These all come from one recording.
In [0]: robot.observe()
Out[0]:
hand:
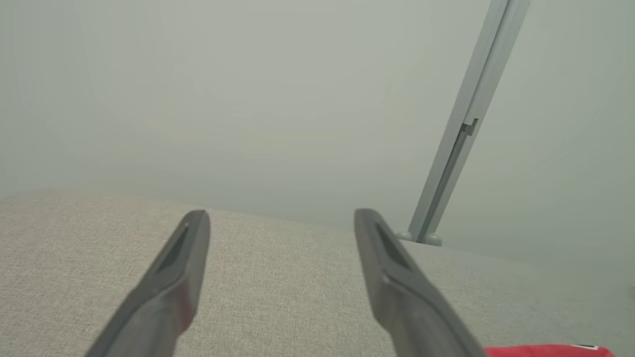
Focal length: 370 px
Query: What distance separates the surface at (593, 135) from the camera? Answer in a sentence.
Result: I'd say 757 mm.
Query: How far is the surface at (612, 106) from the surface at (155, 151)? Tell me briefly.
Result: roughly 892 mm
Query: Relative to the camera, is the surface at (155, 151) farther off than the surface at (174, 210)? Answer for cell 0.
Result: yes
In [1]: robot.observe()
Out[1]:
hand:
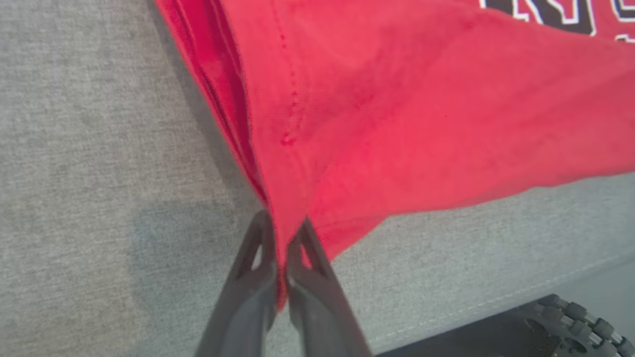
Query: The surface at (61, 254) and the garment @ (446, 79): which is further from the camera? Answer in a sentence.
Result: The garment @ (446, 79) is further.
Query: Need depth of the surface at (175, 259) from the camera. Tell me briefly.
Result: Somewhere near 127 mm.
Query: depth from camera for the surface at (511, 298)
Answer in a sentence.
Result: It's roughly 189 mm from the lens.
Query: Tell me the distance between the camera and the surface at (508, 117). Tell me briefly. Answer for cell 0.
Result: About 739 mm from the camera.
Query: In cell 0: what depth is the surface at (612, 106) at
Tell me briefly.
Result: Somewhere near 736 mm.
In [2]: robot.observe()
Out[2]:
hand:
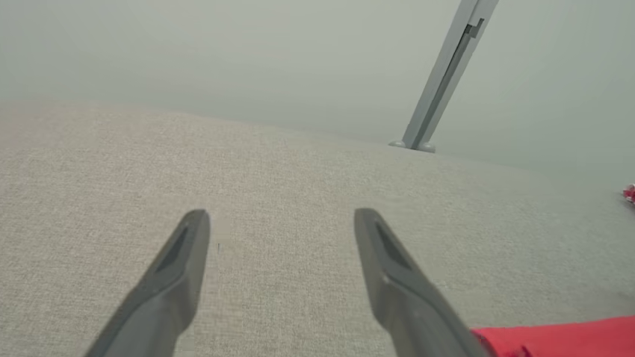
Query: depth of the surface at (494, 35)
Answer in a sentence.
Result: It's about 711 mm away.
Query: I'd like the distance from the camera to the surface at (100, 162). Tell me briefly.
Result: Depth: 315 mm.
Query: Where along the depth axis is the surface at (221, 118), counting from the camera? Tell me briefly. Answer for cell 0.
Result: Depth: 687 mm.
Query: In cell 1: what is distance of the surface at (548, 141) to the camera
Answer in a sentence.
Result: Its depth is about 178 mm.
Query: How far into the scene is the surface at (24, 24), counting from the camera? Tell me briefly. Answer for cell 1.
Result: Roughly 109 mm from the viewpoint.
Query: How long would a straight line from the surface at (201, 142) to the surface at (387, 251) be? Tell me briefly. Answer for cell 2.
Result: approx 335 mm
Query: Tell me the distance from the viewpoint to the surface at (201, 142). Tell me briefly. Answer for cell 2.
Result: Estimated at 386 mm.
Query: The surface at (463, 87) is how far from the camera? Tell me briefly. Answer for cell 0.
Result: Approximately 704 mm.
